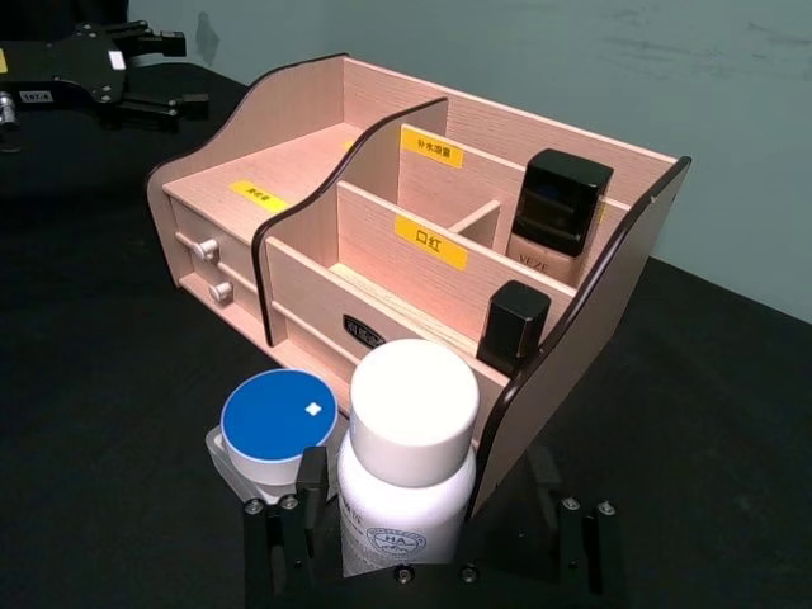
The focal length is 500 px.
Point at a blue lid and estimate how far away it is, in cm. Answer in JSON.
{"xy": [281, 412], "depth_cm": 23.3}
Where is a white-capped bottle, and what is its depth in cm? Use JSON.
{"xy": [407, 463], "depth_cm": 13.1}
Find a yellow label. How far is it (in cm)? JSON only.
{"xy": [426, 240], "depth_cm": 27.3}
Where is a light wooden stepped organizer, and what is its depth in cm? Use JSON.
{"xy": [350, 197], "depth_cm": 29.9}
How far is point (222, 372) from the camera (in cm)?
31.8
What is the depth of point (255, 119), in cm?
36.5
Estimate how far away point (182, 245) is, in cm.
36.5
